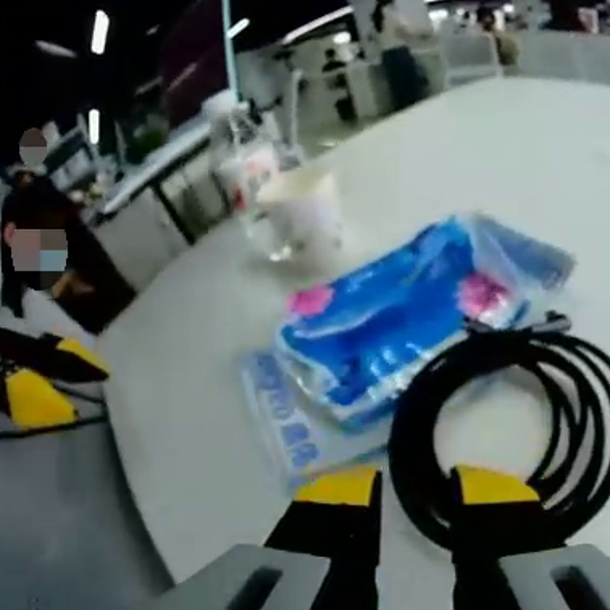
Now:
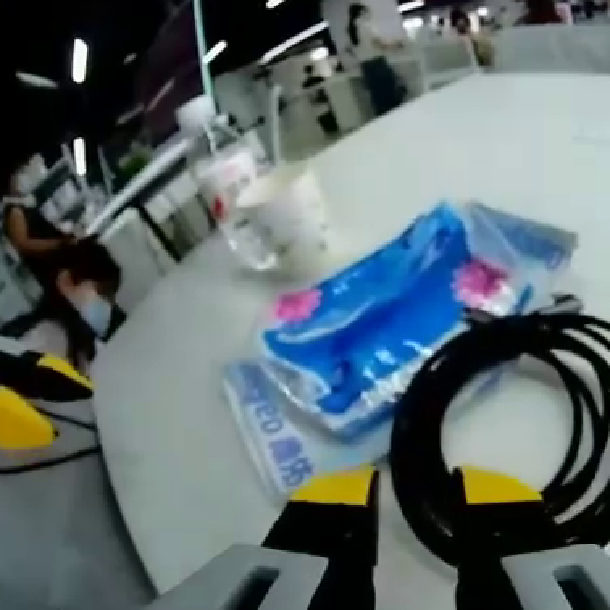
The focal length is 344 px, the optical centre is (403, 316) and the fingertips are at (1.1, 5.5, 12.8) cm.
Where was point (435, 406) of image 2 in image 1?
[432, 405]
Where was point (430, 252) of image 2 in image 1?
[437, 263]
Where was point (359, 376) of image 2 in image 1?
[365, 373]
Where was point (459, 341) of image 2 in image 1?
[457, 348]
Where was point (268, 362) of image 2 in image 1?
[283, 354]
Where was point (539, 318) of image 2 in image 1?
[530, 334]
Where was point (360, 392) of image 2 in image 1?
[366, 388]
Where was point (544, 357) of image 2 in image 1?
[532, 369]
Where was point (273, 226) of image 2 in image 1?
[291, 223]
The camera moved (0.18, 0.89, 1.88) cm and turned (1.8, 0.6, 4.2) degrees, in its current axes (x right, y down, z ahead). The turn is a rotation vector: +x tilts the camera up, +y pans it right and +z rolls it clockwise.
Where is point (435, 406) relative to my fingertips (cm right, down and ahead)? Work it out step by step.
In image 1: (432, 405)
Lens distortion: small
With the camera's turn undone = (432, 405) rotated by (-1.8, -0.6, -4.2) degrees = (435, 414)
Disparity in y = 414 − 406 = 8 px, too small to triangulate
Estimated depth ≈ 14.3 cm
Right of the camera = (x − centre x) × depth ÷ focal length = (435 − 403) × 14.3 ÷ 344 = 1.3 cm
Down from the camera = (y − centre y) × depth ÷ focal length = (406 − 316) × 14.3 ÷ 344 = 3.7 cm
From the fingertips = (right, down, depth) − fingertips = (1.3, 3.7, 14.3) − (1.1, 5.5, 12.8) = (0.2, -1.8, 1.5) cm
Between the fingers? no
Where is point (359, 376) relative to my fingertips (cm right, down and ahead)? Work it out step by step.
In image 1: (365, 373)
Lens distortion: small
With the camera's turn undone = (365, 373) rotated by (-1.8, -0.6, -4.2) degrees = (366, 387)
Disparity in y = 387 − 376 = 11 px
Pixels from centre = 387 − 316 = 71 px
Depth = (focal length × move down − pixels from centre × move ahead) ÷ disparity = (344 × 0.89 − 71 × 1.88) ÷ 11 = (306.16 − 133.48) ÷ 11 = 172.68 ÷ 11 = 15.7 cm
Right of the camera = (x − centre x) × depth ÷ focal length = (359 − 403) × 15.7 ÷ 344 = -2.0 cm
Down from the camera = (y − centre y) × depth ÷ focal length = (376 − 316) × 15.7 ÷ 344 = 2.7 cm
From the fingertips = (right, down, depth) − fingertips = (-2.0, 2.7, 15.7) − (1.1, 5.5, 12.8) = (-3.1, -2.8, 2.9) cm
Between the fingers? no
